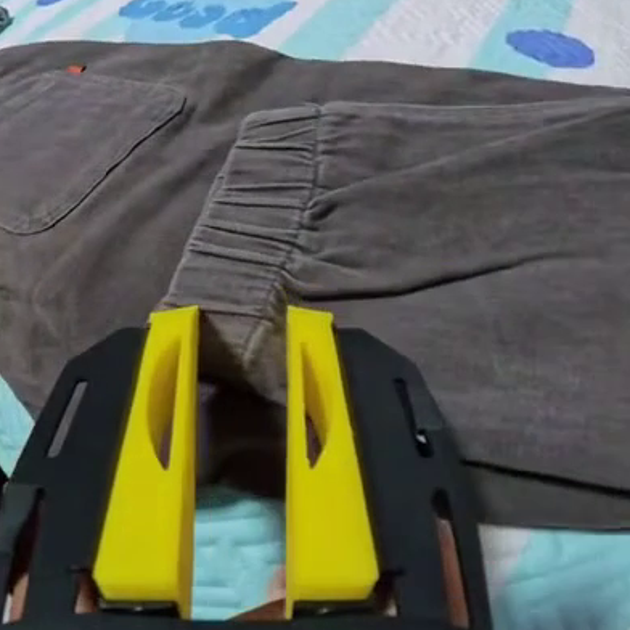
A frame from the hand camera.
How much more remote from the camera is the surface at x=381, y=455 than the surface at x=18, y=574 in inches? A rough figure will do. 1 inch.
I need the actual distance from the surface at x=381, y=455 to the surface at x=421, y=568, not the on-screen one. Report lengths in inches. A rough figure will do. 1 inch.
What's the camera's distance to the surface at x=325, y=492 in inches? A rough figure will do. 3 inches.
